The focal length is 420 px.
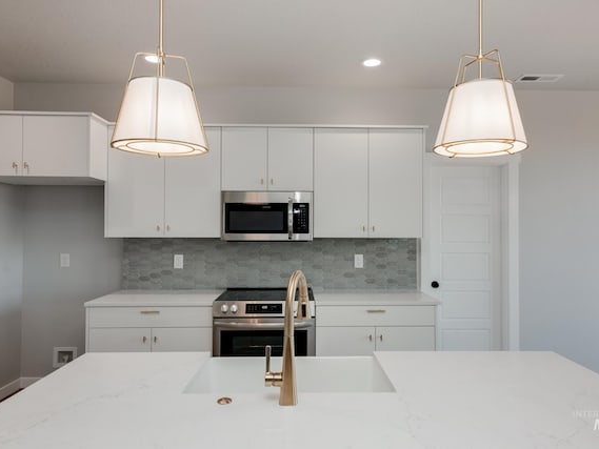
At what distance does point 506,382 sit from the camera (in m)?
1.42

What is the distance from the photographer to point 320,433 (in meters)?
1.08

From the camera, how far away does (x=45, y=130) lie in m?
3.07

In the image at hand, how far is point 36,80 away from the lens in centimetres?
354

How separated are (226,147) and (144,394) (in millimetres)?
2289

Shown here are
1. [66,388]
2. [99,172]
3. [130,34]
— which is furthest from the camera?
[99,172]

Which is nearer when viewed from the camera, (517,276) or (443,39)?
(443,39)

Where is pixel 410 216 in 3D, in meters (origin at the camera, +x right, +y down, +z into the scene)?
(0.88, -0.07, 3.32)

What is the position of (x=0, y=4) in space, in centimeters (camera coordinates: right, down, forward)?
(-161, -118, 232)

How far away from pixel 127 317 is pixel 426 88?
3018mm

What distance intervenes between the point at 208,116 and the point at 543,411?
3.19m

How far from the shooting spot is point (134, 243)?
3.62m

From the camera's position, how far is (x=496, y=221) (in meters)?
3.71

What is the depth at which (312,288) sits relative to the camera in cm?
359

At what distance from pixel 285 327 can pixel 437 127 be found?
2905 millimetres

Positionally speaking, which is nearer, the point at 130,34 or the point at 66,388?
the point at 66,388

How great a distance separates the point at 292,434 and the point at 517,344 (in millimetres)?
3179

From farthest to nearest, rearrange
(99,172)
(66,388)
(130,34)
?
(99,172) > (130,34) > (66,388)

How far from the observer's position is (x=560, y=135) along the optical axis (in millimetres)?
3597

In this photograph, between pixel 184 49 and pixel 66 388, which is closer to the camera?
pixel 66 388

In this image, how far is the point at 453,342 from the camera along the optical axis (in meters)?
3.70

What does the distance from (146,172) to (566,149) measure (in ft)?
11.6

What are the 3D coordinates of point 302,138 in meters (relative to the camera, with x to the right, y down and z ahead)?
(0.03, -0.68, 3.33)
